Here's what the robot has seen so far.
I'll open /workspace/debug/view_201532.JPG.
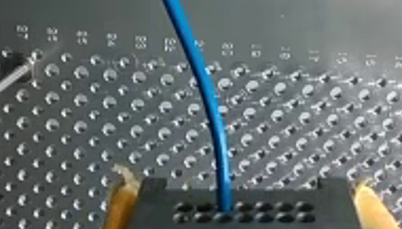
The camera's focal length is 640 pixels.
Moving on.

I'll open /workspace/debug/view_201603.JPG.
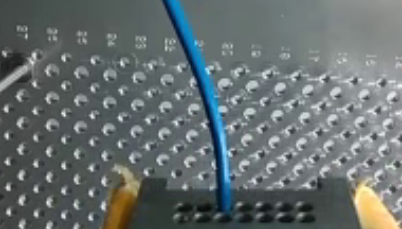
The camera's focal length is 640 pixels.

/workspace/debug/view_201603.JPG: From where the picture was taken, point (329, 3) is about 16.8 inches away.
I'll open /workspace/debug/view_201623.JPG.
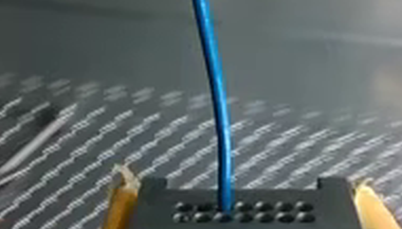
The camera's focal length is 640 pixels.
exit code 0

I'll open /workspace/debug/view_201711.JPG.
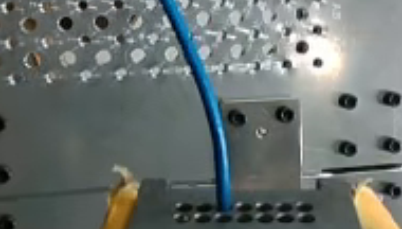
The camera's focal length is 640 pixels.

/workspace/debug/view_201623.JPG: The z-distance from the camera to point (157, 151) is 18.2 inches.
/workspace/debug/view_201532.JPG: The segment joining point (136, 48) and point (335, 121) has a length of 5.9 inches.
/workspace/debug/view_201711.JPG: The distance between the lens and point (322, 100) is 15.6 inches.
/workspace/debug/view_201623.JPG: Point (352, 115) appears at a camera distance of 17.4 inches.
